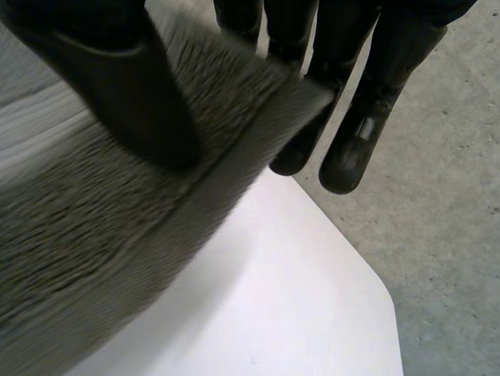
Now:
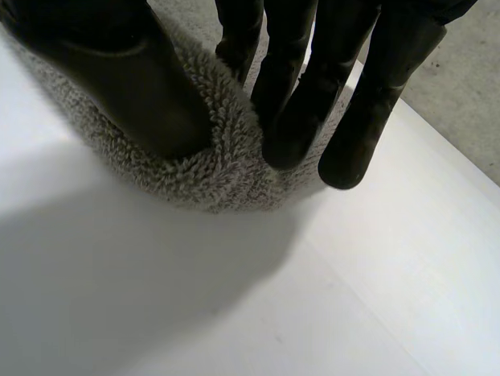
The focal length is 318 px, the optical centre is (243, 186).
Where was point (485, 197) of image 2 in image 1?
[291, 210]
